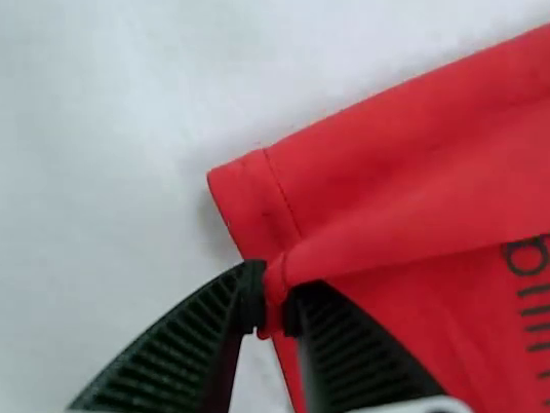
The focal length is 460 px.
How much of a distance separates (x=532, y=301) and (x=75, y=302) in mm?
161

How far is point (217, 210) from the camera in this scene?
0.542 feet

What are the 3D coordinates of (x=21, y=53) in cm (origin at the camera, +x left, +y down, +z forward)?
(9.4, -5.6, 17.6)

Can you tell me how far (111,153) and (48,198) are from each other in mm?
31

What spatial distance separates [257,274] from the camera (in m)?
0.127

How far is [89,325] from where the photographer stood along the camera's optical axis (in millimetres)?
180

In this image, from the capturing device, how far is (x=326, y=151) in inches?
5.73

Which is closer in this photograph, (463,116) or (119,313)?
(463,116)

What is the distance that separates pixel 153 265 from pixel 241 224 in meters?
0.041

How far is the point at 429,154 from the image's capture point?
14.1cm

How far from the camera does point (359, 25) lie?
0.149 m

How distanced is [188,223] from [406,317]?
0.082 meters

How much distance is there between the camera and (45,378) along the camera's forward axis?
0.609ft

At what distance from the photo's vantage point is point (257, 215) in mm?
153

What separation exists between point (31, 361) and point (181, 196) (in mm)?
92

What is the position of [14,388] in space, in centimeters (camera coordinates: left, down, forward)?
(10.4, 7.3, 18.9)

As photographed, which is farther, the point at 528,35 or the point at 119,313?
the point at 119,313

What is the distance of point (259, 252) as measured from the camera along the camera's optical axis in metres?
0.155

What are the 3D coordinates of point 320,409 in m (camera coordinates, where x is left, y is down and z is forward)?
(-0.008, 0.036, 0.083)

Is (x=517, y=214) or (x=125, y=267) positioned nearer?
(x=517, y=214)

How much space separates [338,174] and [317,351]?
0.209 feet
